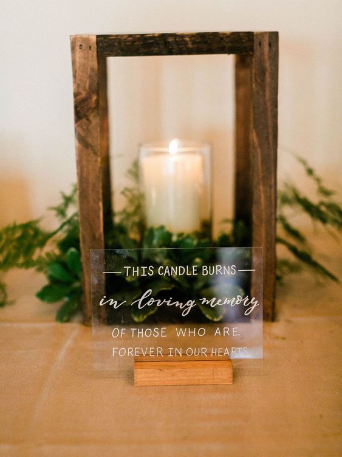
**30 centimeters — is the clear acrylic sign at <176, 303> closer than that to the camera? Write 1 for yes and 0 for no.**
0

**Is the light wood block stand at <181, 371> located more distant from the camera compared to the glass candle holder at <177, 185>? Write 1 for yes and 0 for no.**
0

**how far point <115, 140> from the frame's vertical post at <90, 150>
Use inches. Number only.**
15.4

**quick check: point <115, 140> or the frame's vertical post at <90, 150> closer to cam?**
frame's vertical post at <90, 150>

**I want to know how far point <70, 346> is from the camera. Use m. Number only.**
0.859

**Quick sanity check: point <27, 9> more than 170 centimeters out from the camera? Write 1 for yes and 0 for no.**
0

